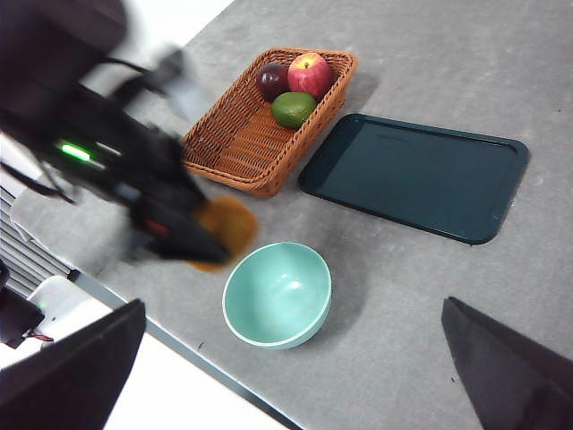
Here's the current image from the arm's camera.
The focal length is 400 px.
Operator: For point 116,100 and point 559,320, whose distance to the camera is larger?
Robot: point 559,320
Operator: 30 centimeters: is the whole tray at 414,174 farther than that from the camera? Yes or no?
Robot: yes
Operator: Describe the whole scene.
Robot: A grey tabletop holds a brown woven basket with fruit in it, an empty dark rectangular tray and an empty mint-green bowl. A blurry black robot arm with a glowing green light reaches in from the left, with an orange object at its gripper. Dark gripper fingers show at the bottom corners of the view.
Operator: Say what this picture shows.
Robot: A black robot arm holds an orange object near a mint-green bowl on a grey table, with a basket of fruit and a dark tray nearby.
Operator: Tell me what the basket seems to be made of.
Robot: It looks like woven wicker or a wicker-like material.
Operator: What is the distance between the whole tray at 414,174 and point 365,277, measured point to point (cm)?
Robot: about 15.8 centimeters
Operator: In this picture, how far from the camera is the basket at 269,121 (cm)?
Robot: about 67.1 centimeters
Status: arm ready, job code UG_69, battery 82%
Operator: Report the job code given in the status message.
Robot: The job code is UG_69.
